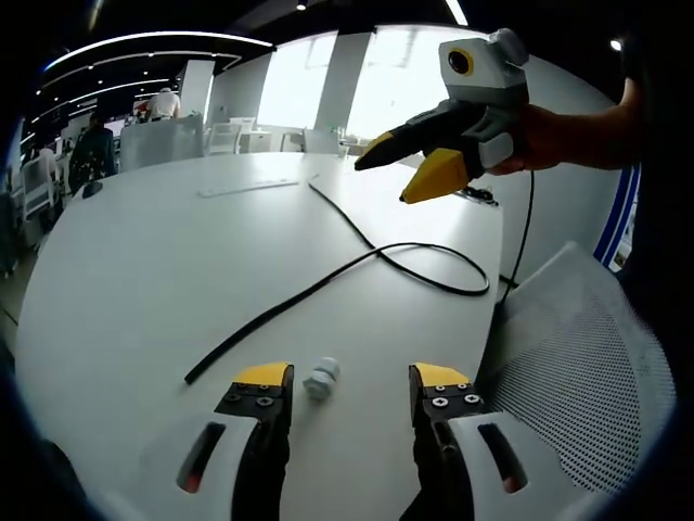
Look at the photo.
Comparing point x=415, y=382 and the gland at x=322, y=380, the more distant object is the gland at x=322, y=380.
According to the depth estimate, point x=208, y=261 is 10 inches from the camera.
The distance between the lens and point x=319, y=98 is 119 inches.
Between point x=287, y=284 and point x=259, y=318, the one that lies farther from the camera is point x=287, y=284.
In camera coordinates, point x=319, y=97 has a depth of 118 inches.
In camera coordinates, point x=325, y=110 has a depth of 118 inches.
